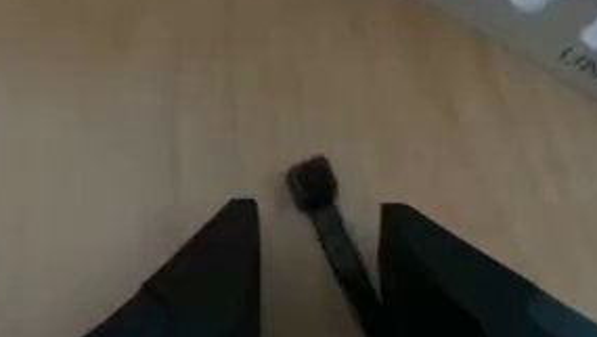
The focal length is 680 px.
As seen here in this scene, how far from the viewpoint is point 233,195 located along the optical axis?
11.7 centimetres

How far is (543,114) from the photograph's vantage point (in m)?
0.132

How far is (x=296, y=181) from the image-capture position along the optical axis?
11.6 cm

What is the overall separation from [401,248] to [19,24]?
0.256 ft

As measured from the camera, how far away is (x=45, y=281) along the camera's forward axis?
10.7cm

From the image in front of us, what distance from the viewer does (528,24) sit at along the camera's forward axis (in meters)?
0.123

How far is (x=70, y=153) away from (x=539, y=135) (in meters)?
0.086

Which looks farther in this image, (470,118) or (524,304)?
(470,118)

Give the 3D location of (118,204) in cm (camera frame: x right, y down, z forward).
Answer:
(-3.0, 0.6, 11.3)

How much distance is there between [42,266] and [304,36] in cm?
6.2

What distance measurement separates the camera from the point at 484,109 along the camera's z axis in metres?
0.130

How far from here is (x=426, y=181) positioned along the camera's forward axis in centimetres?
12.4

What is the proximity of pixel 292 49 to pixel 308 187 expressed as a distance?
0.027 m

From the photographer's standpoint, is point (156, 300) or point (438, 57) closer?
point (156, 300)

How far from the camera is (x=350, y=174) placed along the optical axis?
0.399ft

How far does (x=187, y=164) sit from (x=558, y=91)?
73 millimetres

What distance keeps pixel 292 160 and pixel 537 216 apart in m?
0.045

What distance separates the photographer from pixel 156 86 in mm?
119

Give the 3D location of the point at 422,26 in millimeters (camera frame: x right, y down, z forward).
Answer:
(24, -28, 132)

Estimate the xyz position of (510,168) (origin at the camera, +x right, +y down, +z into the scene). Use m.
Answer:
(0.038, 0.000, 0.128)

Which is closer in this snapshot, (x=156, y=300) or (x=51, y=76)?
(x=156, y=300)
